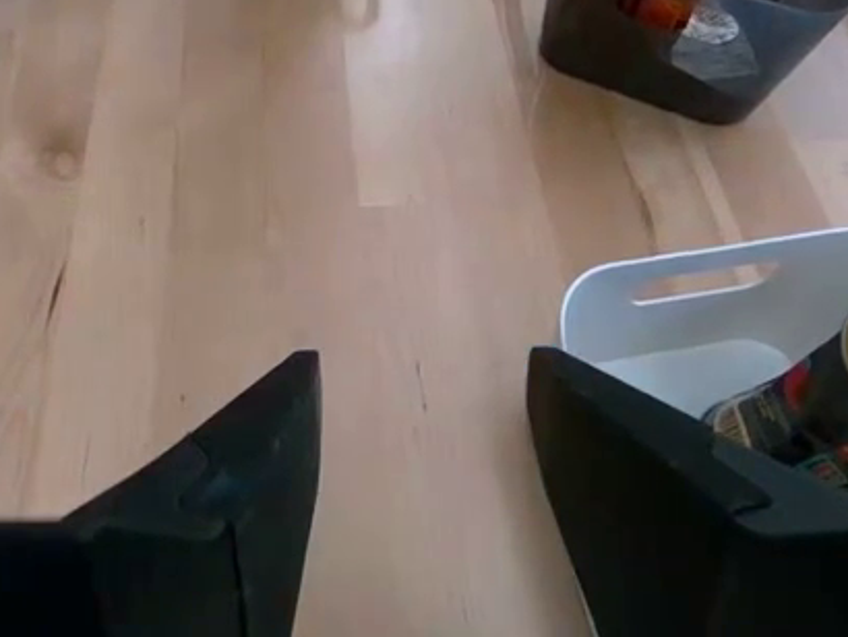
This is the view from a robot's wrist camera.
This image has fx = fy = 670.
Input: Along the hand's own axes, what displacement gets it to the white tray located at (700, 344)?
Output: Right 139 mm, down 79 mm, forward 168 mm
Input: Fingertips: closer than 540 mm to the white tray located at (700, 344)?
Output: Yes
